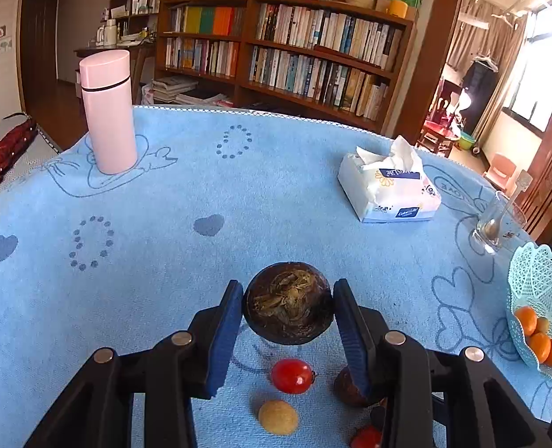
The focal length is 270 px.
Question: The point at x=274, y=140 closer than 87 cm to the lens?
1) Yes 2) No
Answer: 1)

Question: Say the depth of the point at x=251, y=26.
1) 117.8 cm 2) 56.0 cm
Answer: 1)

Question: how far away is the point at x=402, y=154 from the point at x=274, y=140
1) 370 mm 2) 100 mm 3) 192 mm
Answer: 3)

